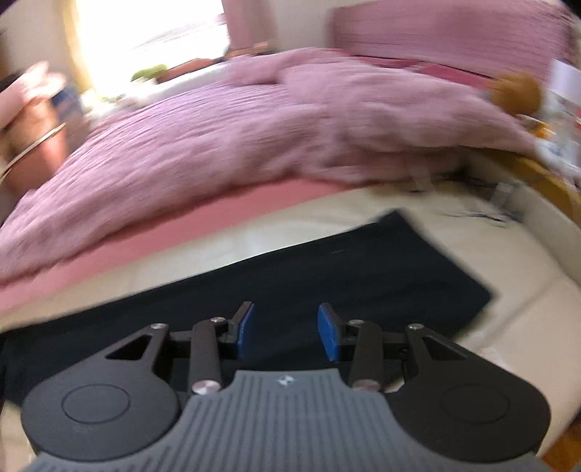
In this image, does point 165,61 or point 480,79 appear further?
point 165,61

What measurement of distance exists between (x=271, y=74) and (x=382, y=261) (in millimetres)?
1206

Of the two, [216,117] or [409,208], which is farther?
[216,117]

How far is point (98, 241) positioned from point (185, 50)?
2.258 m

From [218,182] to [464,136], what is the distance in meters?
0.409

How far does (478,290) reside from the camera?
0.766 ft

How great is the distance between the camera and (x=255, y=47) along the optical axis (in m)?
1.669

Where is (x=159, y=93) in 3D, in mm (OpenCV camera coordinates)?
(-968, -1131, 1645)

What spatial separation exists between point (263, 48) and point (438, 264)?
211.5cm

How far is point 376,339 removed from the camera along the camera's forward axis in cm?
8.3

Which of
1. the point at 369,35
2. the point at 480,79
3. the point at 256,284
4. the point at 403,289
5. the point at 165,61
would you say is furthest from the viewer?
the point at 165,61

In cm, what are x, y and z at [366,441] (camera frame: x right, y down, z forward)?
(1.4, 3.6, 3.9)

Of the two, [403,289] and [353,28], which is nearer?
[403,289]

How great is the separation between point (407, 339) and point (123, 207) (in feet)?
1.639

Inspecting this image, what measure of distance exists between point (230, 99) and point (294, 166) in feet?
2.556

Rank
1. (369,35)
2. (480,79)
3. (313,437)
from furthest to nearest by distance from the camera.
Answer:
(369,35)
(480,79)
(313,437)

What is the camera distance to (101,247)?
1.426 feet

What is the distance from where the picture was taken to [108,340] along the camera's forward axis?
282 mm

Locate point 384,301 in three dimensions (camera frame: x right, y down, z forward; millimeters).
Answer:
(94, 56, 252)

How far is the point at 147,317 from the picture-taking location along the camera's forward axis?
0.303 meters

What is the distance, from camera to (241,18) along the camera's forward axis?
147.1 centimetres

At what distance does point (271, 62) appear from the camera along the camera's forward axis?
3.596 ft

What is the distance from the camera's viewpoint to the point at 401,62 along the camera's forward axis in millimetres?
1062
